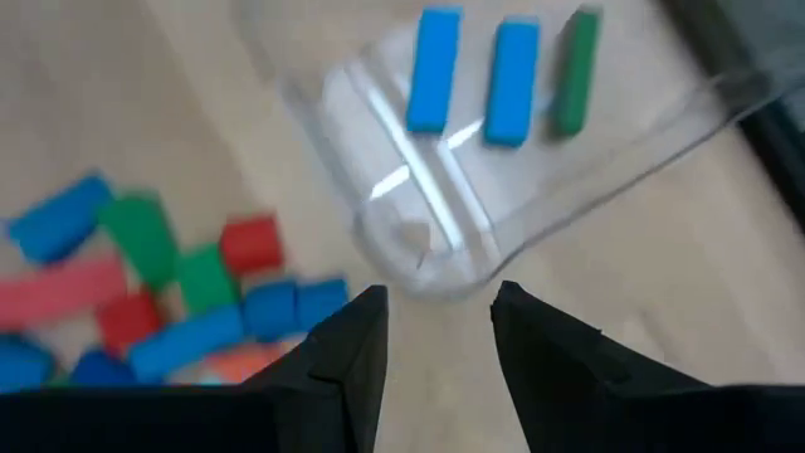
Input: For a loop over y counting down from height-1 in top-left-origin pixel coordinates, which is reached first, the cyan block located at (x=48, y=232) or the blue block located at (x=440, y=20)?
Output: the cyan block
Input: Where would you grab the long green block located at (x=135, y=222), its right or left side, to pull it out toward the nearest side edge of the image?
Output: left
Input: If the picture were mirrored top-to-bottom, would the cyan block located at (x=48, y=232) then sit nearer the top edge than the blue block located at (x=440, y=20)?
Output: yes
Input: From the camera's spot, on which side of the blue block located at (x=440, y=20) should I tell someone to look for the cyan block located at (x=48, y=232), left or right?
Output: left
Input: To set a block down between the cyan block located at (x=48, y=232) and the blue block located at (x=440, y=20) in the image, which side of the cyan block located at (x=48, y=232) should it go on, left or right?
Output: right
